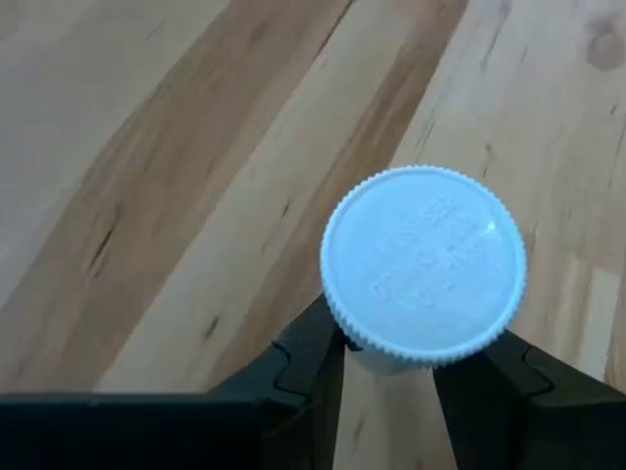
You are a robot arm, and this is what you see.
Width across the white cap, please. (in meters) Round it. 0.03m.
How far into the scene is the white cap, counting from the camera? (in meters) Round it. 0.06m.
